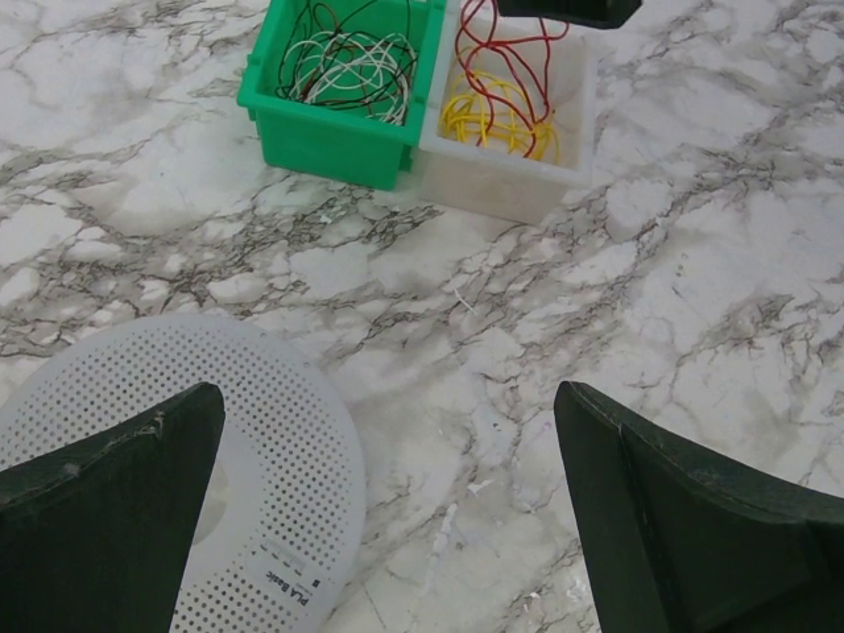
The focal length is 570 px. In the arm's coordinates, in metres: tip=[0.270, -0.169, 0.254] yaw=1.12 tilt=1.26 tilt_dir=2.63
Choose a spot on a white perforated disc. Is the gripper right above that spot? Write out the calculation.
White perforated disc: at (276, 541)
Spot straight below the gripper: (350, 479)
Error right in the picture ≈ -0.037 m
Error up in the picture ≈ -0.031 m
Picture right, in the arm's axes = (cos(yaw), sin(yaw)) = (cos(1.12), sin(1.12)) = (0.436, 0.900)
Picture up, in the arm's axes = (-sin(yaw), cos(yaw)) = (-0.900, 0.436)
Move = error right * picture right + error up * picture up = -0.037 * (0.436, 0.900) + (-0.031) * (-0.900, 0.436) = (0.012, -0.047) m
Goal = tip + move = (0.270, -0.169) + (0.012, -0.047) = (0.282, -0.216) m
Length of the move = sqrt(0.012^2 + (-0.047)^2) = 0.049 m
Lined up (within 0.02 m)? 0.049 >= 0.02, so no
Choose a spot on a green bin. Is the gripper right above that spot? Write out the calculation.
Green bin: at (330, 144)
Spot straight below the gripper: (350, 479)
Error right in the picture ≈ -0.023 m
Error up in the picture ≈ 0.230 m
Picture right, in the arm's axes = (cos(yaw), sin(yaw)) = (cos(1.12), sin(1.12)) = (0.436, 0.900)
Picture up, in the arm's axes = (-sin(yaw), cos(yaw)) = (-0.900, 0.436)
Move = error right * picture right + error up * picture up = -0.023 * (0.436, 0.900) + 0.230 * (-0.900, 0.436) = (-0.217, 0.080) m
Goal = tip + move = (0.270, -0.169) + (-0.217, 0.080) = (0.053, -0.089) m
Length of the move = sqrt((-0.217)^2 + 0.080^2) = 0.231 m
Lined up (within 0.02 m)? 0.231 >= 0.02, so no
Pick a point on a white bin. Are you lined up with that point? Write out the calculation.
White bin: at (485, 181)
Spot straight below the gripper: (350, 479)
Error right in the picture ≈ 0.091 m
Error up in the picture ≈ 0.212 m
Picture right, in the arm's axes = (cos(yaw), sin(yaw)) = (cos(1.12), sin(1.12)) = (0.436, 0.900)
Picture up, in the arm's axes = (-sin(yaw), cos(yaw)) = (-0.900, 0.436)
Move = error right * picture right + error up * picture up = 0.091 * (0.436, 0.900) + 0.212 * (-0.900, 0.436) = (-0.151, 0.174) m
Goal = tip + move = (0.270, -0.169) + (-0.151, 0.174) = (0.119, 0.005) m
Length of the move = sqrt((-0.151)^2 + 0.174^2) = 0.230 m
Lined up (within 0.02 m)? 0.230 >= 0.02, so no
